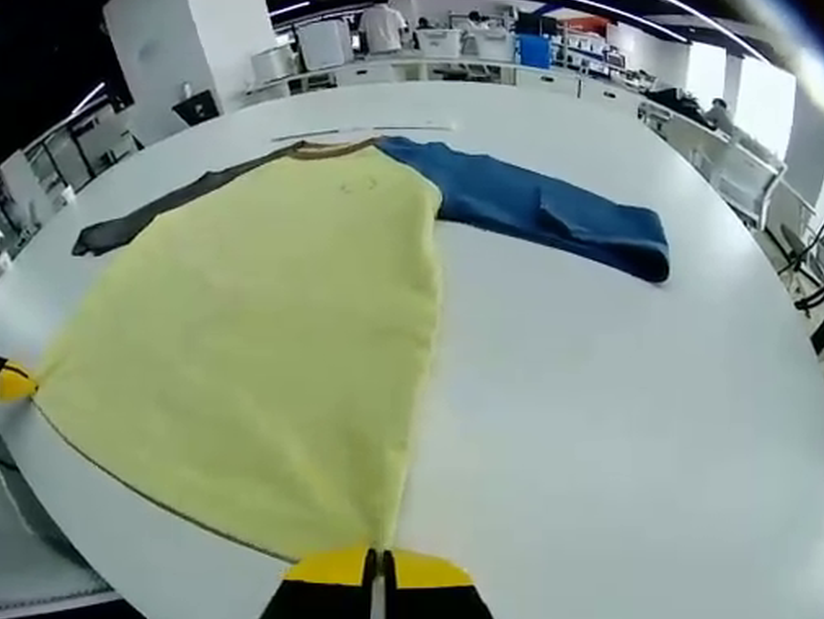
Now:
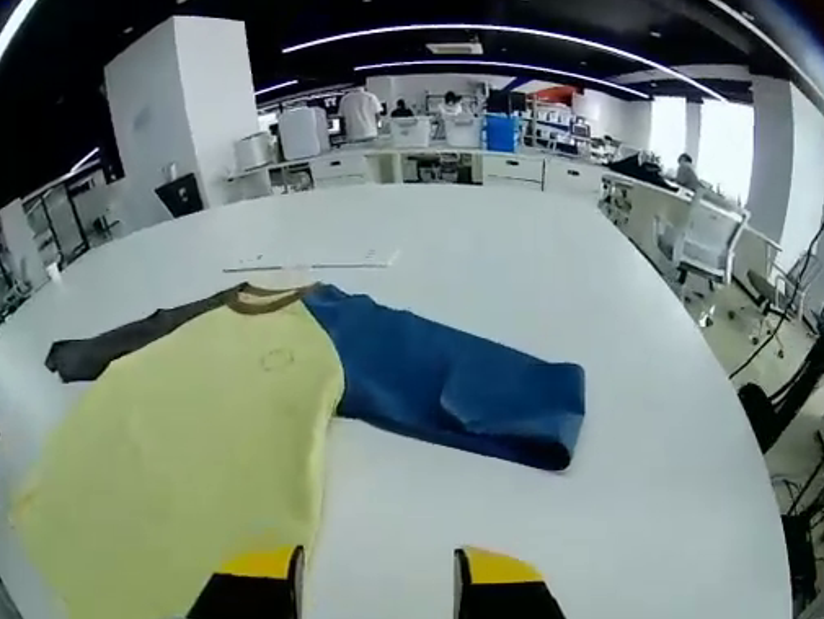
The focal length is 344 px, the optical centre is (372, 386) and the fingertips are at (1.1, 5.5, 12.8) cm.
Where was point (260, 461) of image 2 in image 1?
[359, 254]
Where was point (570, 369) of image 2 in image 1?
[650, 214]
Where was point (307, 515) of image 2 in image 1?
[428, 286]
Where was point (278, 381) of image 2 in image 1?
[364, 199]
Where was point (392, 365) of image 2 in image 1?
[484, 187]
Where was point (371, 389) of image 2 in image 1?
[469, 201]
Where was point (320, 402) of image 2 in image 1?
[419, 208]
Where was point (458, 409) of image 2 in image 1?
[562, 217]
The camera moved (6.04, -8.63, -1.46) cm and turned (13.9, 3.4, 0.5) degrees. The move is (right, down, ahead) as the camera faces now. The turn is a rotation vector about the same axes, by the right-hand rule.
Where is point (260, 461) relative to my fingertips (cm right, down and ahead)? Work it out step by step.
In image 1: (359, 254)
Lens distortion: too large to triangulate
Depth: about 23.8 cm
Right of the camera: about -8.2 cm
Down from the camera: about 5.5 cm
From the fingertips = (right, down, depth) - fingertips = (-8.2, 5.5, 23.8) - (1.1, 5.5, 12.8) = (-9.3, 0.0, 11.0) cm
Between the fingers? no
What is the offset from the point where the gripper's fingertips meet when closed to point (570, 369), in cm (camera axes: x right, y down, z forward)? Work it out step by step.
In image 1: (650, 214)
Lens distortion: too large to triangulate
Depth: about 26.0 cm
Right of the camera: about 17.0 cm
Down from the camera: about -1.4 cm
From the fingertips = (right, down, depth) - fingertips = (17.0, -1.4, 26.0) - (1.1, 5.5, 12.8) = (15.9, -6.9, 13.2) cm
Between the fingers? no
